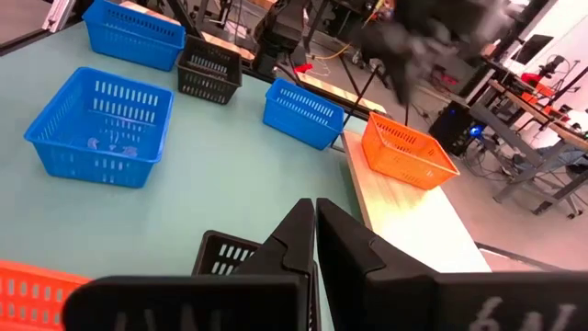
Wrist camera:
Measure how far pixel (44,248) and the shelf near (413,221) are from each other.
16.6 inches
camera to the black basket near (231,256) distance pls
10.9 inches
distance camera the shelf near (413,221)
16.9 inches
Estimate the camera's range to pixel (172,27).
22.7 inches
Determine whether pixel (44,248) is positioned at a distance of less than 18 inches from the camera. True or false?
true
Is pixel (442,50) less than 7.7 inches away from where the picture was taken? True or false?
false
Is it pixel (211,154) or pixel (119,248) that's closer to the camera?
pixel (119,248)
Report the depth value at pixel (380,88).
143.2 inches
